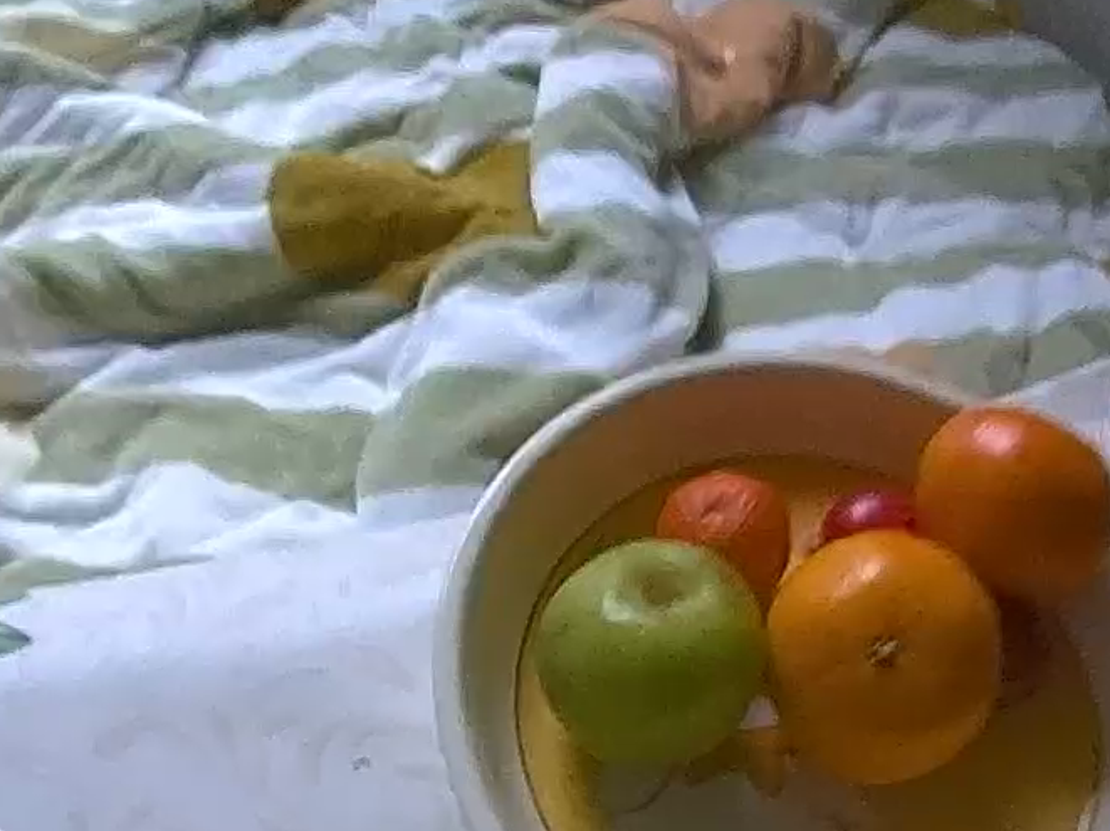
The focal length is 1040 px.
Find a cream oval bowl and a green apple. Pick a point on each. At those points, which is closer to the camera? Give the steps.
Cream oval bowl: at (694, 415), depth ≈ 29.0 cm
Green apple: at (647, 650), depth ≈ 21.6 cm
Compare the depths: 21.6 < 29.0
Closer: green apple
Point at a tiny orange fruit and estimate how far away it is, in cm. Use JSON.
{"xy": [880, 635], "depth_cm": 21.2}
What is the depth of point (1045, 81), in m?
0.772
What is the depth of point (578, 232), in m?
0.550
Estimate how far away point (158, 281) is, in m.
0.601
